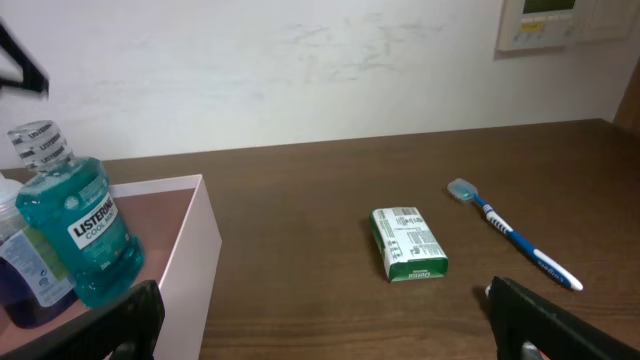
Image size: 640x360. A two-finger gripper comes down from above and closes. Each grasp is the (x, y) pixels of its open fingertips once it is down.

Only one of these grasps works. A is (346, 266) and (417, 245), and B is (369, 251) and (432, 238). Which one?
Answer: B

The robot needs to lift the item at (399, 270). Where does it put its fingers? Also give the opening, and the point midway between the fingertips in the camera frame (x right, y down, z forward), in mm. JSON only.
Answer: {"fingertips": [[363, 257], [444, 243]], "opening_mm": 90, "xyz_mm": [92, 75, 341]}

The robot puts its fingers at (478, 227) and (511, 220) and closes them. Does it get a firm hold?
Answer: Yes

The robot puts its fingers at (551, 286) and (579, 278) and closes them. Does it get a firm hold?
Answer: No

